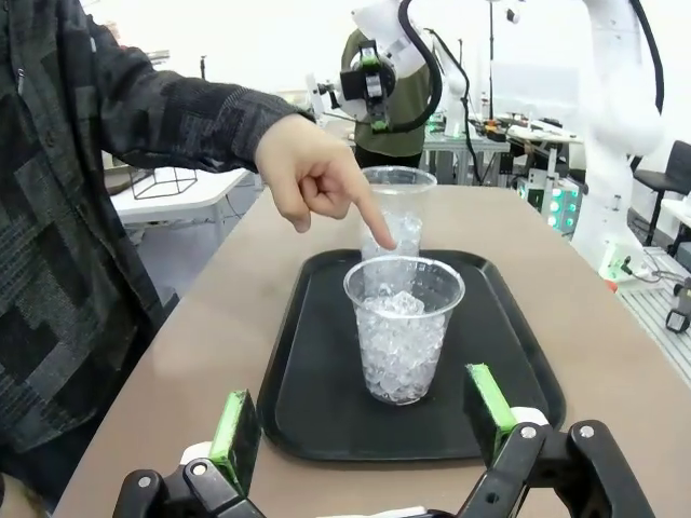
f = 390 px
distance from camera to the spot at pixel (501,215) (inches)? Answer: Maybe 28.0 in.
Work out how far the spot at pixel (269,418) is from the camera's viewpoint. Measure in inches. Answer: About 12.0 in from the camera.
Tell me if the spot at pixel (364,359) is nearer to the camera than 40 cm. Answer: yes
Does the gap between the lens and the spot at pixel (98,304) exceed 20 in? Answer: no
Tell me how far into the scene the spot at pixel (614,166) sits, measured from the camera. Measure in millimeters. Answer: Maybe 646 mm.
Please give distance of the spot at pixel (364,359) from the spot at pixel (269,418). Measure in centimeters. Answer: About 9.4 cm apart.
